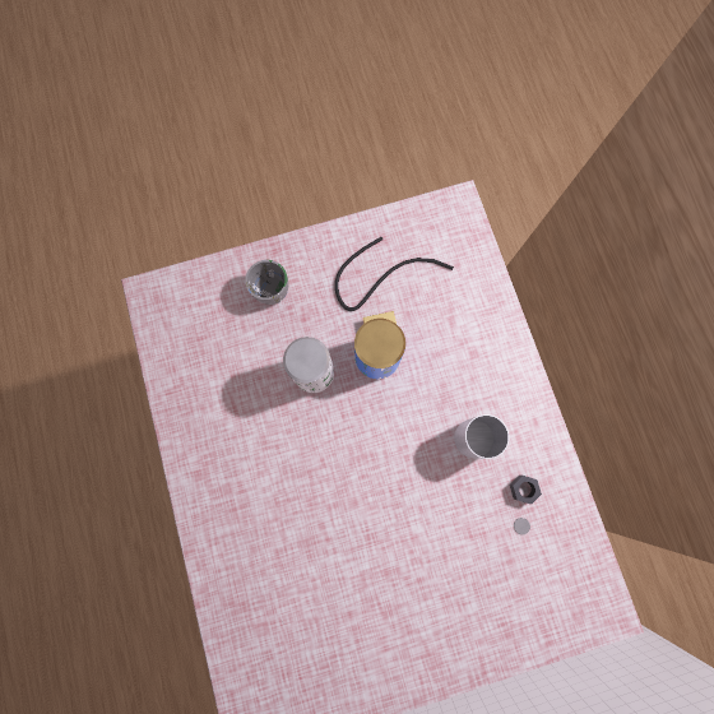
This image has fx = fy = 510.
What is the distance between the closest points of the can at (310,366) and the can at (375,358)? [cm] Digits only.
4

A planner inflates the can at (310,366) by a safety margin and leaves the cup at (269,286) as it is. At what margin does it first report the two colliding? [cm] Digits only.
9

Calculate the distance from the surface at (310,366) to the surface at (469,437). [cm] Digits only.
28

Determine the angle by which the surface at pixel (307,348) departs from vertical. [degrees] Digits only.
90

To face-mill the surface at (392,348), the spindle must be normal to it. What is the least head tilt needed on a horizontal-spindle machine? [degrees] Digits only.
90

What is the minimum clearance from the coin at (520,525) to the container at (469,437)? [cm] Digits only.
11

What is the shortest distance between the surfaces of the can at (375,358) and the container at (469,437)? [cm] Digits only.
13

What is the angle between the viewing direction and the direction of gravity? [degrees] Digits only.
11

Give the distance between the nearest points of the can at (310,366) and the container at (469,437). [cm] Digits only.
21

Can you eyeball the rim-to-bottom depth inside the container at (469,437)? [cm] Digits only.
8

